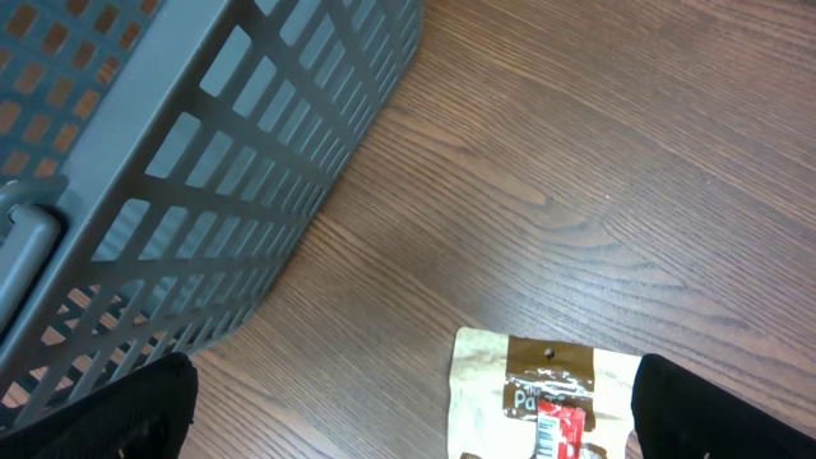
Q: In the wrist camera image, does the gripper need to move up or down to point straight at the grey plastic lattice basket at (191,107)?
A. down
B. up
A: B. up
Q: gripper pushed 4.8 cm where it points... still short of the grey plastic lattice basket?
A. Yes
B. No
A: A. Yes
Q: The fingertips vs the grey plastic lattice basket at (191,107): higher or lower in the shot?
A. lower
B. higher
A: A. lower
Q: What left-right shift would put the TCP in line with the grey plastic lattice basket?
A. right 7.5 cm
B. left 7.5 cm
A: B. left 7.5 cm
